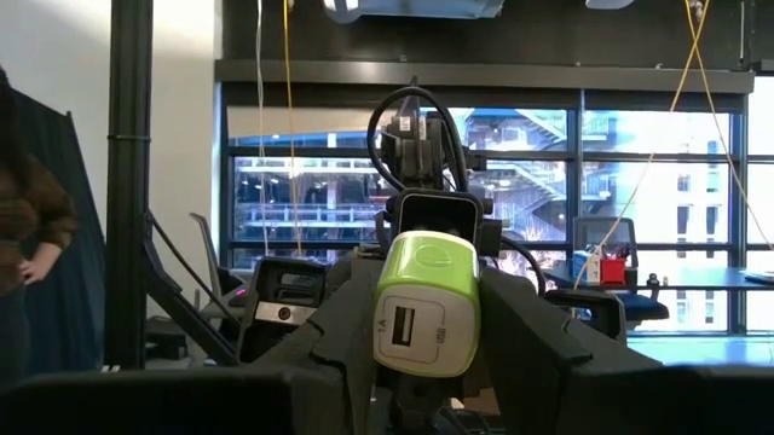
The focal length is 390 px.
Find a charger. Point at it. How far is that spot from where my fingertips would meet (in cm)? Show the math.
Where the fingertips would meet: pixel (432, 284), depth ≈ 10.9 cm
Charger: pixel (428, 308), depth ≈ 9.2 cm
Ahead = object depth - fingertip depth = 9.2 - 10.9 = -1.7 cm
Right of the fingertips ≈ -0.3 cm
Down from the fingertips ≈ 0.3 cm
Distance = sqrt(ahead^2 + right^2 + down^2) = sqrt((-1.7)^2 + (-0.3)^2 + 0.3^2) = 1.8 cm
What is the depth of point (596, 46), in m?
3.275
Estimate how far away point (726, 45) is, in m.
3.319
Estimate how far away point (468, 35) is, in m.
3.277
